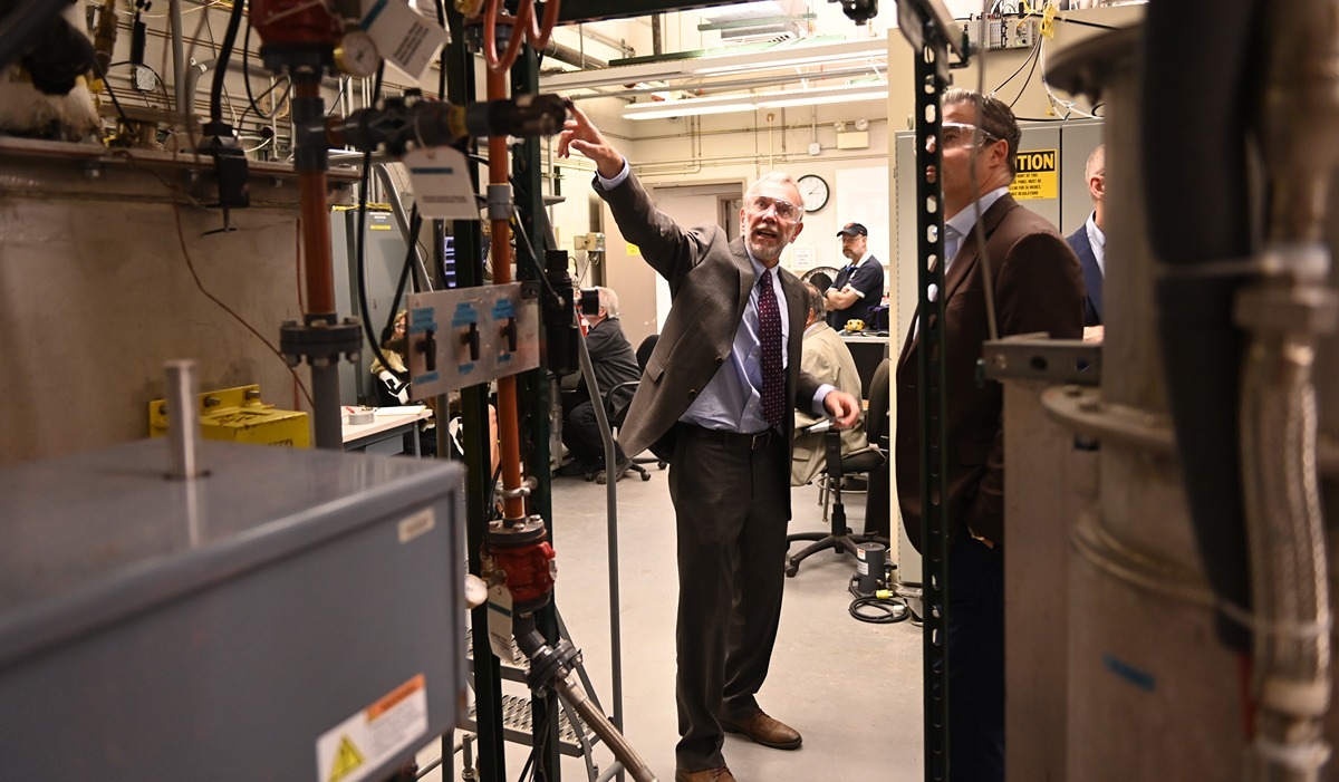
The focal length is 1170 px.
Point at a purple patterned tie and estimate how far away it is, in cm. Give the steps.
Location: (770, 353)
Edges: (766, 271), (776, 425)
Apparent span = sqrt((776 - 766)^2 + (425 - 271)^2) = 154 px
Real span ≈ 47.3 cm
Distance = focal length * real span / apparent span = 1170 * 47.3 / 154 = 359.4 cm
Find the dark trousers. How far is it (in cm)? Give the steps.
Location: (725, 580)
Edges: (712, 768), (737, 435)
Apparent span = sqrt((737 - 712)^2 + (768 - 435)^2) = 334 px
Real span ≈ 99.4 cm
Distance = focal length * real span / apparent span = 1170 * 99.4 / 334 = 348.2 cm
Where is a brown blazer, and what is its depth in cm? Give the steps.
Location: (971, 403)
Edges: (917, 548), (1032, 213)
Apparent span = sqrt((1032 - 917)^2 + (548 - 213)^2) = 354 px
Real span ≈ 84.4 cm
Distance = focal length * real span / apparent span = 1170 * 84.4 / 354 = 278.9 cm
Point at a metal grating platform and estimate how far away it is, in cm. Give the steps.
Location: (527, 724)
Edges: (470, 706), (596, 742)
Apparent span = sqrt((596 - 470)^2 + (742 - 706)^2) = 131 px
Real span ≈ 31.8 cm
Distance = focal length * real span / apparent span = 1170 * 31.8 / 131 = 284.0 cm
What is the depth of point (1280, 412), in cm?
120.2
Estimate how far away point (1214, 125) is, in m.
1.214
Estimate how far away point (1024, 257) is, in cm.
275.6
